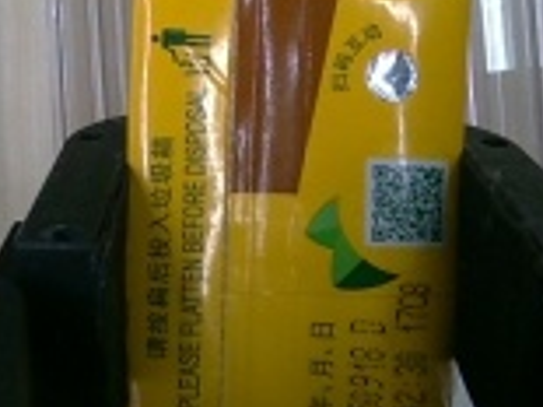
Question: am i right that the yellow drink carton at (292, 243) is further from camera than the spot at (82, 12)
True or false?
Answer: false

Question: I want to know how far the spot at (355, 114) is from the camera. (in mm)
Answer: 83 mm

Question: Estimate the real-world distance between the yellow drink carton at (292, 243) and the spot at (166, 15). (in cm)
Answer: 3 cm

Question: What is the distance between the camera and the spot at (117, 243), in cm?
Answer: 8 cm

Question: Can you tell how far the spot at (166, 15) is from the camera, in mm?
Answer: 80 mm

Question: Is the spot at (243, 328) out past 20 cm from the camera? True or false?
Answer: false

